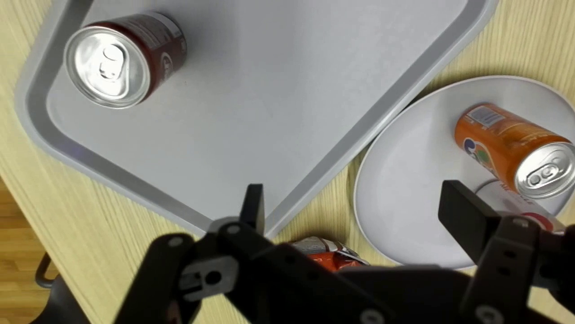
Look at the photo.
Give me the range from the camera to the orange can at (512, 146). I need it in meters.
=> The estimated depth of the orange can at (512, 146) from the camera is 0.276 meters.
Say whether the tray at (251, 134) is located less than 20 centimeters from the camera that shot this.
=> No.
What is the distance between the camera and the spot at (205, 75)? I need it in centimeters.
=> The range from the camera to the spot at (205, 75) is 32.5 centimeters.
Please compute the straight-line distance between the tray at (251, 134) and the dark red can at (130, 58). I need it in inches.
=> As the crow flies, the tray at (251, 134) to the dark red can at (130, 58) is 6.3 inches.
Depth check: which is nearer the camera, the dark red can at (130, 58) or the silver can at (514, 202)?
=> For the dark red can at (130, 58) versus the silver can at (514, 202), closer to the camera is the dark red can.
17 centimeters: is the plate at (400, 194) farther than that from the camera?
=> Yes.
